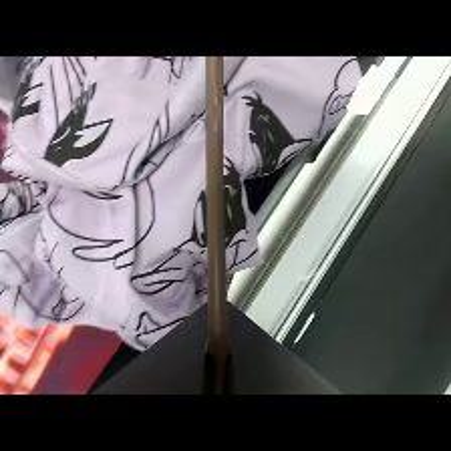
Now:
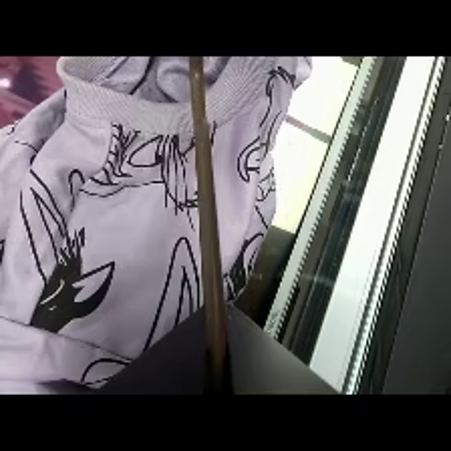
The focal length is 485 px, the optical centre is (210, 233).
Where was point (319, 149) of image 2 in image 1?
out of view
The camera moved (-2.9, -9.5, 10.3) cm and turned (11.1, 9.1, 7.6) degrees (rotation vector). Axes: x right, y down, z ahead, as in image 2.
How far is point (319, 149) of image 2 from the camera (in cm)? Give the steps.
In image 1: out of view, so can't triangulate
Depth by eye ≈ 40.0 cm
